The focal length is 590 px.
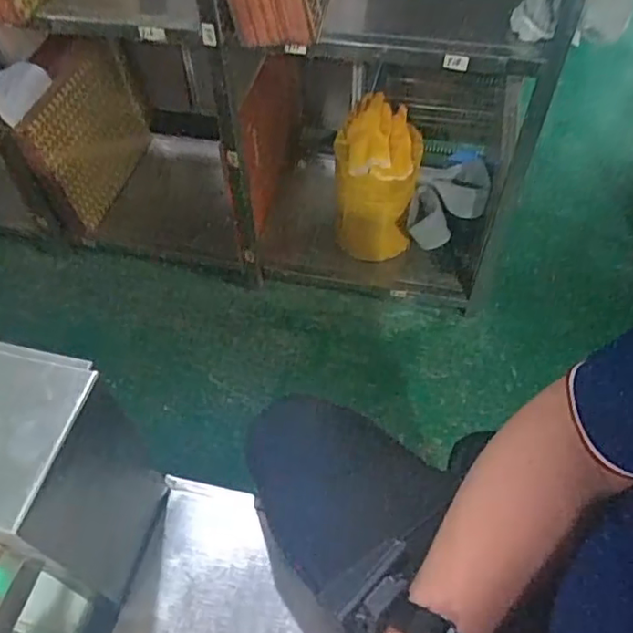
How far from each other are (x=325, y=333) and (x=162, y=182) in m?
0.718

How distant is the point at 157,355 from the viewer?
5.132ft

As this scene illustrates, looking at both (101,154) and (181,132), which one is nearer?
(101,154)

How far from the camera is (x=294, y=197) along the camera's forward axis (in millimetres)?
1926

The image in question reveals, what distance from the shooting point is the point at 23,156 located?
1.537 m

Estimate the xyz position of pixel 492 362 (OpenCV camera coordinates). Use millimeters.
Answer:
(456, 120, 1549)

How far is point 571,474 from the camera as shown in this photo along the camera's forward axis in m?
0.405

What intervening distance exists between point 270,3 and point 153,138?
95.9cm

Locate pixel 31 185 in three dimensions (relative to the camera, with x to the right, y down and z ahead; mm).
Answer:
(-774, -355, 1601)

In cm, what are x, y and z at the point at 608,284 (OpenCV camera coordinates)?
(75.4, -8.3, 154.9)

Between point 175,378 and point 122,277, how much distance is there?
1.157 feet

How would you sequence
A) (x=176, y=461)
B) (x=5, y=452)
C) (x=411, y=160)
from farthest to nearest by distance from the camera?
1. (x=176, y=461)
2. (x=411, y=160)
3. (x=5, y=452)

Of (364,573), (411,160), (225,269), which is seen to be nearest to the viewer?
(364,573)

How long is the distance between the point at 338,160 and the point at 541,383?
2.487 ft

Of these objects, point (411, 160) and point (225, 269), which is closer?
point (411, 160)

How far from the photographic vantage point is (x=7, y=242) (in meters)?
1.748

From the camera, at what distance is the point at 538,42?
3.339ft

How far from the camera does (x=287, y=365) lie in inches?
62.20

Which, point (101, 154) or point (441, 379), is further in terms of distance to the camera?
point (101, 154)

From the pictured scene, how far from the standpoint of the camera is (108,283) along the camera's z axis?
1659 millimetres

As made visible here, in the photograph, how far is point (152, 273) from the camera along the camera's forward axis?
166.4 cm

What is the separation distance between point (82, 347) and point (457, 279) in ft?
3.324

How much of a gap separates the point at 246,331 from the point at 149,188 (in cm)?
57.8
